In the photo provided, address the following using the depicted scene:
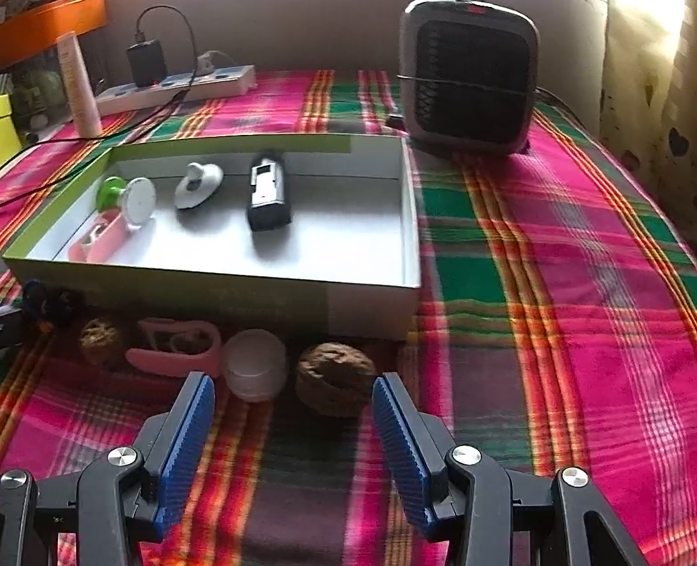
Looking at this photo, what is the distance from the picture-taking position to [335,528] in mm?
119

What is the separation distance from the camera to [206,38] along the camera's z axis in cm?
54.2

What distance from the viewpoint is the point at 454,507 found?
0.07 meters

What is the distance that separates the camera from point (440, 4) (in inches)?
9.48

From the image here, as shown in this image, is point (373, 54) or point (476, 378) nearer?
point (476, 378)

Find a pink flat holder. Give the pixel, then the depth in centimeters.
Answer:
(177, 347), 15.7 centimeters

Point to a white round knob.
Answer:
[199,185]

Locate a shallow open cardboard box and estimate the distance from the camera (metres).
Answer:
(374,297), 0.161 metres

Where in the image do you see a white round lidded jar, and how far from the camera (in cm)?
(257, 364), 14.9 cm

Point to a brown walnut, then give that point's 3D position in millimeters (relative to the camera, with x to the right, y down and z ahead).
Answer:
(100,341), at (-110, 27, 146)

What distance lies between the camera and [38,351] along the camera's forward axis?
0.534ft

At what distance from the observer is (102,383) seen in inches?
6.07

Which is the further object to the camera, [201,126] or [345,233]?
[201,126]

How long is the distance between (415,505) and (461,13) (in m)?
0.31

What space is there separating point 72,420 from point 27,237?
13.5 centimetres

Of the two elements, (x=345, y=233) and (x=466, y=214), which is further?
(x=466, y=214)

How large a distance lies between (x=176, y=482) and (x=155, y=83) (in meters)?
0.55

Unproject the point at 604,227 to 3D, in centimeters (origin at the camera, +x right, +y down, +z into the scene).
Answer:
(20.4, -4.3, 25.3)

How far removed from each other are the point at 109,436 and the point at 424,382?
14.2 cm

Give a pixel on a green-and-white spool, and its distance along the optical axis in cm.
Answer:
(127,197), 21.9 cm

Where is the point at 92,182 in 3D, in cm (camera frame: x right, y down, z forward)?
(-19.9, -8.2, 24.8)

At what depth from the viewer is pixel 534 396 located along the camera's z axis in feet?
0.52

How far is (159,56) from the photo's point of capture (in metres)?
0.44
